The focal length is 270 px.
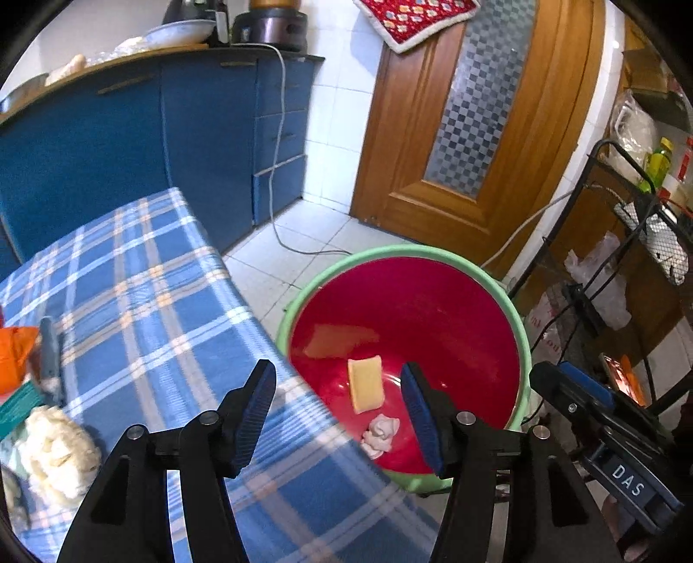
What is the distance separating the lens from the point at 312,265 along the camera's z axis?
106.9 cm

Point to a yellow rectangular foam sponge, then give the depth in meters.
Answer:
[366,384], 0.415 meters

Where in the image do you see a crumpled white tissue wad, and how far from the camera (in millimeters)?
(381,433), 353 millimeters

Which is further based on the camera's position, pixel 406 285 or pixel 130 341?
pixel 406 285

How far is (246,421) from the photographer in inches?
3.07

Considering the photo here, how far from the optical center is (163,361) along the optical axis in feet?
0.484

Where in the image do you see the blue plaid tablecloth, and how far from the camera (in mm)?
(143, 303), 174 mm

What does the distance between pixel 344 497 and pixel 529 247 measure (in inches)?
52.24

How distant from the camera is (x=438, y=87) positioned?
2.413 feet

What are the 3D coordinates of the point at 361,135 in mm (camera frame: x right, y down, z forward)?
(94, -727, 1053)

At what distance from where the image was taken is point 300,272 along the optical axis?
102.9 centimetres

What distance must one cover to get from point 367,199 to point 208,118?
2.623 feet

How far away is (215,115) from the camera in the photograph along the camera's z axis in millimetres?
603

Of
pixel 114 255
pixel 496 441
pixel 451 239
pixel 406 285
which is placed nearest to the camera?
pixel 496 441

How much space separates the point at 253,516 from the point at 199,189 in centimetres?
86.9

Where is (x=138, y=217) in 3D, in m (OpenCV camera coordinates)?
(-0.250, -0.097, 0.251)

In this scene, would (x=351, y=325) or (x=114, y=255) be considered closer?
(x=114, y=255)

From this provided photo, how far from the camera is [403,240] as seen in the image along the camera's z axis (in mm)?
1263

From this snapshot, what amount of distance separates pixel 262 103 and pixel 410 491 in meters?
1.075

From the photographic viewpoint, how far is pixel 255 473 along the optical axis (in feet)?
0.376
